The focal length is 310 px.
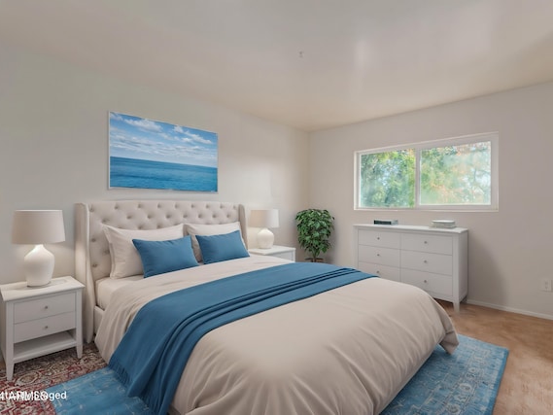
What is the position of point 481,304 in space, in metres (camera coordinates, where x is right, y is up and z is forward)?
(2.33, -1.10, 3.46)

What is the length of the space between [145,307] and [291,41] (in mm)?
2088

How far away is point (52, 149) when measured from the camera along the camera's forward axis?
269 cm

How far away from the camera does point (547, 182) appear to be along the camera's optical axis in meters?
3.03

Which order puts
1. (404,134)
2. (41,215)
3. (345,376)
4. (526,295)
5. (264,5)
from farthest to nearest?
(404,134) → (526,295) → (41,215) → (264,5) → (345,376)

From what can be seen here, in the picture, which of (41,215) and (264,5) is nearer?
(264,5)

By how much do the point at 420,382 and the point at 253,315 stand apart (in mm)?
1218

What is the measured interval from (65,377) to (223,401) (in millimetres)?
1574

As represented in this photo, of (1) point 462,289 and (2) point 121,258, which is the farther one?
(1) point 462,289

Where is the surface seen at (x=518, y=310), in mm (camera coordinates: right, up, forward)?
(2572, -1094, 3222)

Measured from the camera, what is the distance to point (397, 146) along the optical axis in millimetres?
4187

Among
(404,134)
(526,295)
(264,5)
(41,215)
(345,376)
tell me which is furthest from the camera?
(404,134)

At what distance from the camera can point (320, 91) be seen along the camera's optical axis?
3.35 m

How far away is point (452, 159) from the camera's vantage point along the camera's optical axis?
3.76 metres

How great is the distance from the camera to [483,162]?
3.51m

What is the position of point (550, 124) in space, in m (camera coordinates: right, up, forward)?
(2.73, 0.82, 3.01)

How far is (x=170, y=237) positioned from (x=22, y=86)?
5.44ft

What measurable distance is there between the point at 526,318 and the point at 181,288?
11.0 feet

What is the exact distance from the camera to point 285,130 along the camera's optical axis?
4768mm

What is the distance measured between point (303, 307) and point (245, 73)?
7.20ft

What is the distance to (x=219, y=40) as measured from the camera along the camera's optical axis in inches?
92.2

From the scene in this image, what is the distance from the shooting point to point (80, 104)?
2.82m

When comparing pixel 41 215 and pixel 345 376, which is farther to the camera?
pixel 41 215
